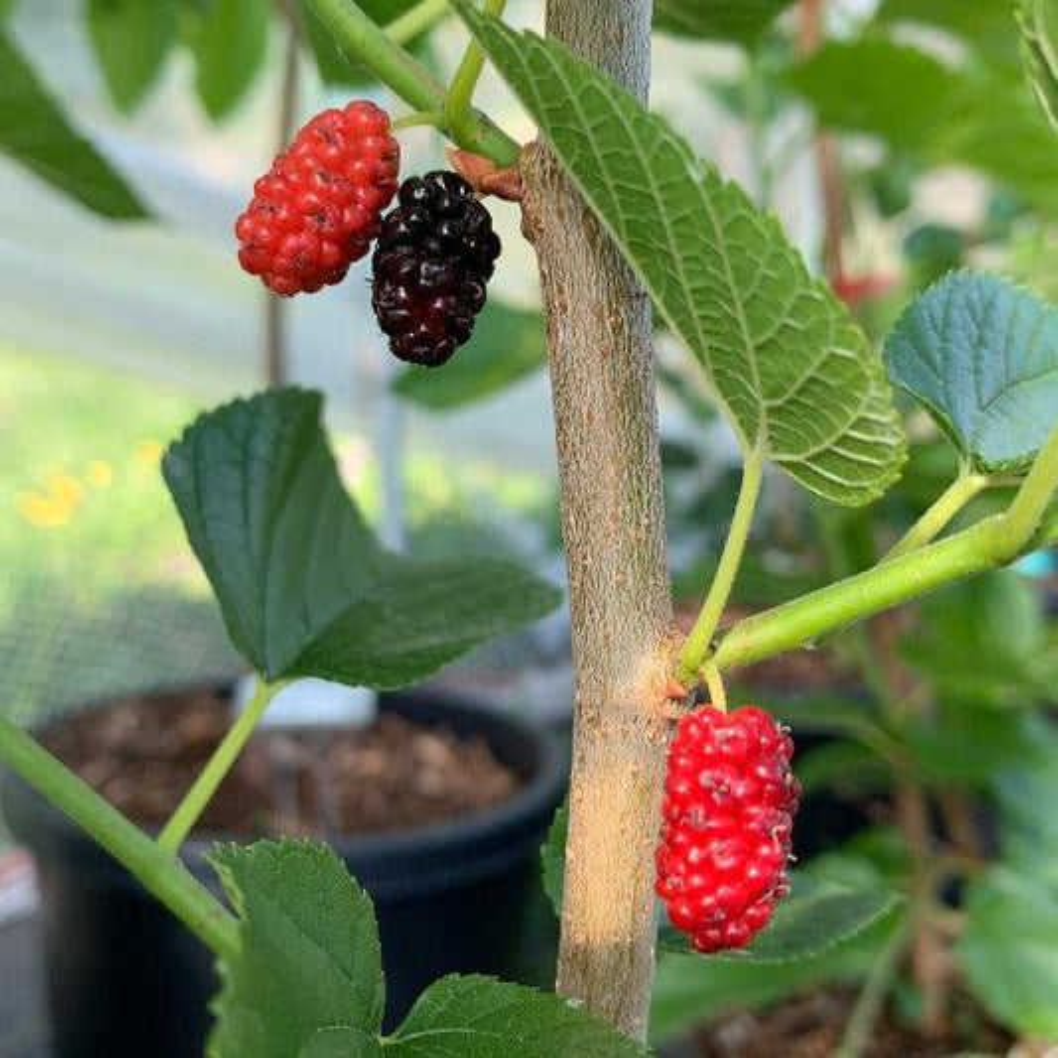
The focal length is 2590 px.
> The thin green stem located at (723,570) and the cluster of berries located at (350,219): distance in centimeters? Roughly is fine. Format: JSON
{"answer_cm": 5}
> The unripe red mulberry located at (725,824) and pixel (306,447): distance in centimeters? Roughly is fine. Format: JSON
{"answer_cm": 16}
> Pixel (270,910) and pixel (479,177): distance in centimeters? Roughly is fine. Format: JSON
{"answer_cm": 8}
> Quick one: depth of pixel (479,177) in centimeters? Roughly is fine. Format: JSON
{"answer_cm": 26}
> Depth of the cluster of berries located at (350,219) from the viewer in centimeters? Roughly is fine. Format: JSON
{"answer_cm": 27}
> How far does the unripe red mulberry located at (725,824) lie from the point of view of this shot in centimeters? Roughly is fine. Format: JSON
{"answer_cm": 25}
> Work out how far the thin green stem located at (723,570) is from the camera's viewpoint. [centimeters] Roughly is fine. Format: JSON
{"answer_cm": 26}
> Tell me if pixel (270,910) is farther away than pixel (306,447). Format: JSON
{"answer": false}
